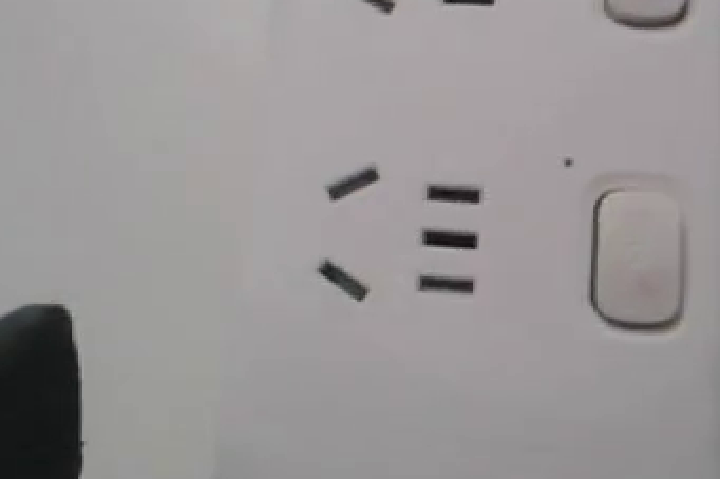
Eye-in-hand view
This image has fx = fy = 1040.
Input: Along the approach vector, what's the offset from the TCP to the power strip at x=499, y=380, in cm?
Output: about 1.5 cm
